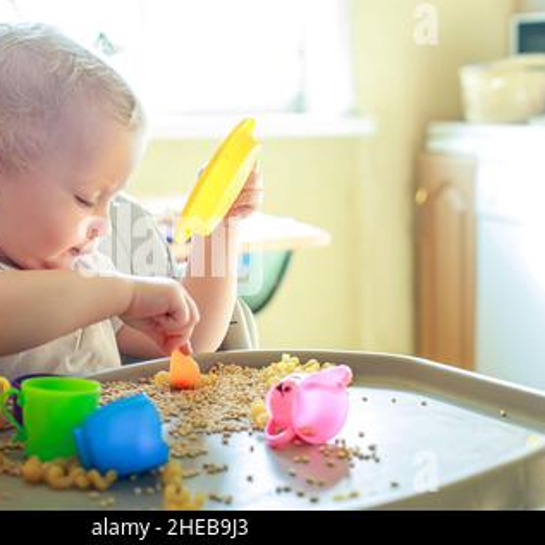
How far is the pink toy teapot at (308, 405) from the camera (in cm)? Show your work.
Endpoints: (265, 405), (349, 405)
Actual span ~ 6.4 cm
Apparent span = 349 - 265 = 84 px
Focal length ~ 1090 px
Depth = focal length * actual span / apparent span = 1090 * 6.4 / 84 = 83.0 cm
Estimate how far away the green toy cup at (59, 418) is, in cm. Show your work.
Endpoints: (7, 397), (100, 397)
Actual span ~ 6.8 cm
Apparent span = 100 - 7 = 93 px
Depth = focal length * actual span / apparent span = 1090 * 6.8 / 93 = 79.7 cm
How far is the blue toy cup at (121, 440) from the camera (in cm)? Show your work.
Endpoints: (76, 451), (164, 428)
Actual span ~ 6.3 cm
Apparent span = sqrt((164 - 76)**2 + (451 - 428)**2) = 91 px
Depth = focal length * actual span / apparent span = 1090 * 6.3 / 91 = 75.5 cm
